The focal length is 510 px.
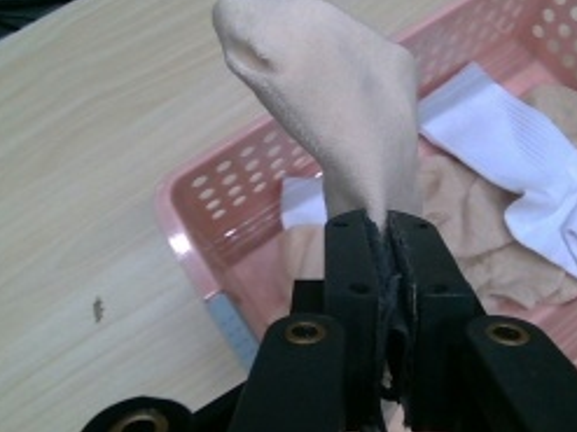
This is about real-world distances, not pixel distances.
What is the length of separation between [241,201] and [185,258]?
0.083 metres

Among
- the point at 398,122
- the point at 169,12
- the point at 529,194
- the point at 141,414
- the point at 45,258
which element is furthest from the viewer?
the point at 169,12

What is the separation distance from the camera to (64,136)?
369 mm

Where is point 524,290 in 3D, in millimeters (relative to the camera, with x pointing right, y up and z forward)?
(141, -45, 291)

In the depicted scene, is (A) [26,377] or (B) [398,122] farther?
(A) [26,377]

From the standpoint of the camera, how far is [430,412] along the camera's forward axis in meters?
0.080

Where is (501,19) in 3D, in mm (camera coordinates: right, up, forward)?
(142, 131, 330)

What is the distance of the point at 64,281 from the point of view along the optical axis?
33.5cm

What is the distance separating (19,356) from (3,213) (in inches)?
3.78

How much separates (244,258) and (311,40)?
8.83 inches

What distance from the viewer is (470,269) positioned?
305mm

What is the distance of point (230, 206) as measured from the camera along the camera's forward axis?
0.317 meters

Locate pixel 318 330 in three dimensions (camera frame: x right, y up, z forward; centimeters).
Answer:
(0.5, -1.7, 7.4)

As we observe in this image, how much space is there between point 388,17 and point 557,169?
0.170 m

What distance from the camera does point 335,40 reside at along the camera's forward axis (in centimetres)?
12.0

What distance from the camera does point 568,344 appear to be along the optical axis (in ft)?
0.965

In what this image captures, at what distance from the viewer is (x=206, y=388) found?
0.306 metres

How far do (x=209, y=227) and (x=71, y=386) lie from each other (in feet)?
0.412

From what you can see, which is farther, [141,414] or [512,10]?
[512,10]

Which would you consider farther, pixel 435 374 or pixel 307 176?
pixel 307 176

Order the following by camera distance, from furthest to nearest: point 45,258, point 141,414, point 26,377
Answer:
1. point 45,258
2. point 26,377
3. point 141,414

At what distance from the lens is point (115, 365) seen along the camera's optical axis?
0.315 metres

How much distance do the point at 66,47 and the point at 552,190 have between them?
356 millimetres
